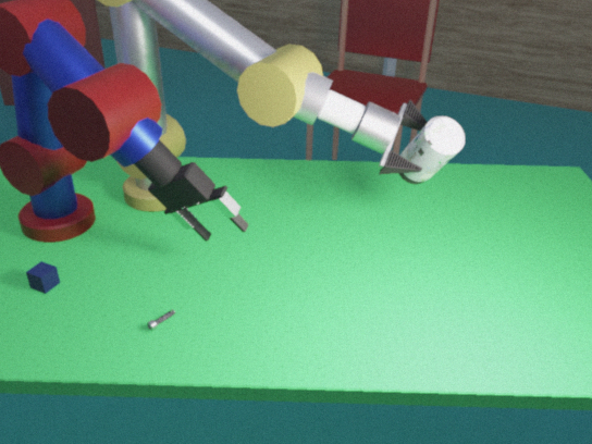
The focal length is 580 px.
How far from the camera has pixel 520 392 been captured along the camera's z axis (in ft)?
2.62

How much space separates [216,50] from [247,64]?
0.06m

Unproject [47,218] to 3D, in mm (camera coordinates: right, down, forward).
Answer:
(-456, -7, 1064)

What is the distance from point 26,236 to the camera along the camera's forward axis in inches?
42.07

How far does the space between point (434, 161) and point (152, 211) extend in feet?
1.87

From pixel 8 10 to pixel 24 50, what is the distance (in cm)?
5.7

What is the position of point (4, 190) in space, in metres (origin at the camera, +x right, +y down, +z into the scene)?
(-0.612, -0.065, 1.217)

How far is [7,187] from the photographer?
122.9 centimetres

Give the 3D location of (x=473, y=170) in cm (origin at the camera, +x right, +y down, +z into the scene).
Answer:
(40.9, -11.9, 135.3)

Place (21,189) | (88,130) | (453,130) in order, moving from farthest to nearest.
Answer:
(21,189) > (453,130) > (88,130)

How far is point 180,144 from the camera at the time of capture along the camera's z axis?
1.16 meters

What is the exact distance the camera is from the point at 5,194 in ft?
3.96

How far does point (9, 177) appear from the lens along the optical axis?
3.349 feet

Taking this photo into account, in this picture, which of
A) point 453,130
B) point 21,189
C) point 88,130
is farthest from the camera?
point 21,189

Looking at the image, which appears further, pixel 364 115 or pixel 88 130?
pixel 364 115

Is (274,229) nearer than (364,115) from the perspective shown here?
No

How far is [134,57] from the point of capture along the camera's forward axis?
102.0 cm

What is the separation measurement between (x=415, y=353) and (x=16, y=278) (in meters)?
0.66

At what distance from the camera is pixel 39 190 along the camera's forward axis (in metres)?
1.00

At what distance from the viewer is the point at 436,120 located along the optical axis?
2.842 ft

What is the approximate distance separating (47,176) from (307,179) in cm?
54.4

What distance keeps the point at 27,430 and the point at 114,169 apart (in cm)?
78.5
